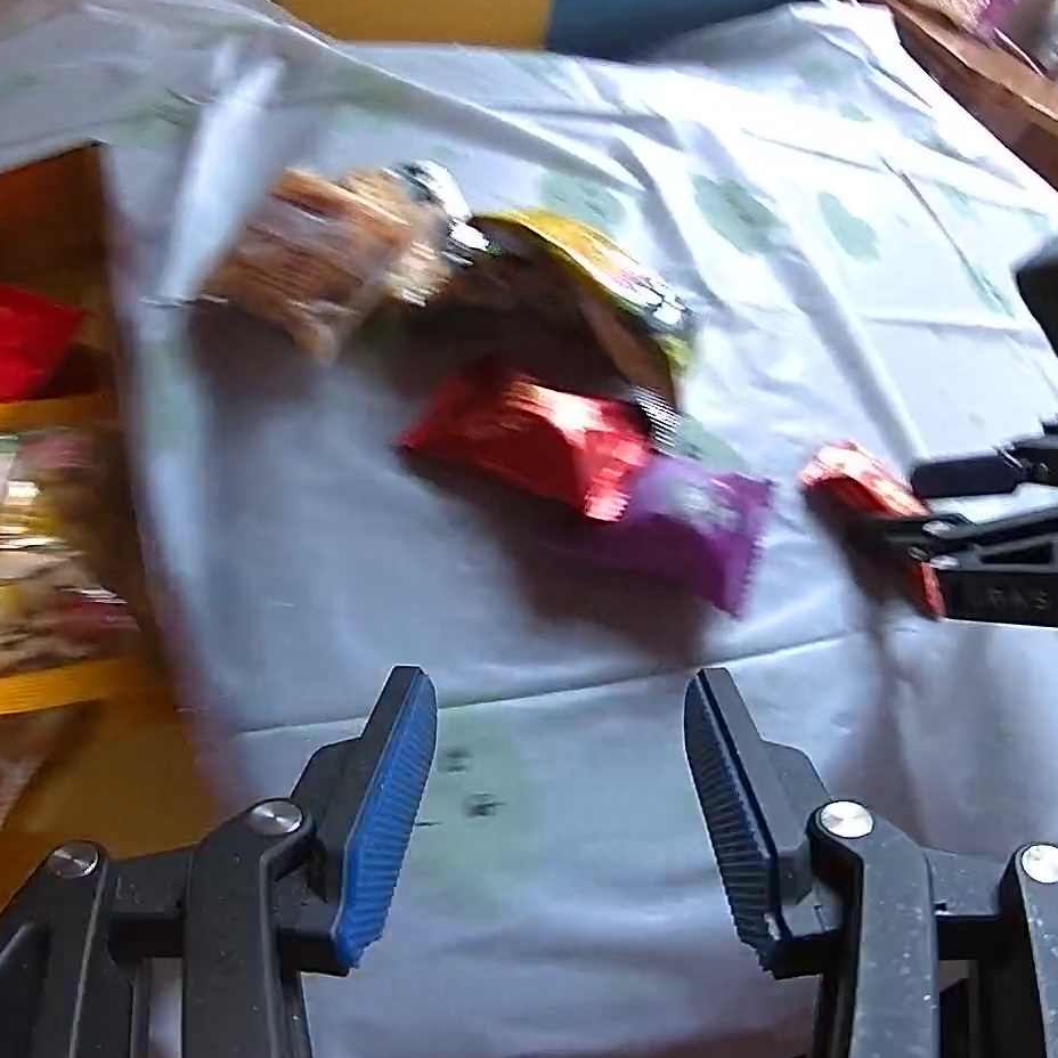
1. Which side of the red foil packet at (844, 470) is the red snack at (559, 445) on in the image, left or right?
Left.
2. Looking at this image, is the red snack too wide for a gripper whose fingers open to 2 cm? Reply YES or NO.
YES.
